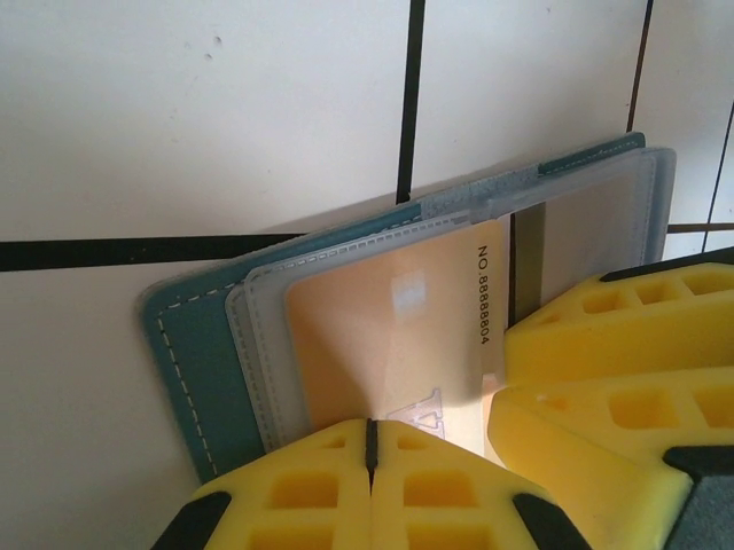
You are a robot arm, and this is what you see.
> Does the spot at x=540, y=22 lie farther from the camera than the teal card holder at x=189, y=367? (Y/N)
Y
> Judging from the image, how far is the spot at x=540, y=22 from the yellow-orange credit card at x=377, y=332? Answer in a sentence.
The yellow-orange credit card at x=377, y=332 lies at a distance from the spot at x=540, y=22 of about 8.9 centimeters.
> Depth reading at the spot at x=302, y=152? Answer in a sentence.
From the viewpoint of this photo, the spot at x=302, y=152 is 8.1 centimeters away.
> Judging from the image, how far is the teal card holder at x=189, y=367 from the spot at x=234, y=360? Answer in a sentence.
The segment joining the teal card holder at x=189, y=367 and the spot at x=234, y=360 has a length of 0.7 centimeters.
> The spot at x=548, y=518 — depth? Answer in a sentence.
By my estimate, the spot at x=548, y=518 is 5.8 centimeters from the camera.
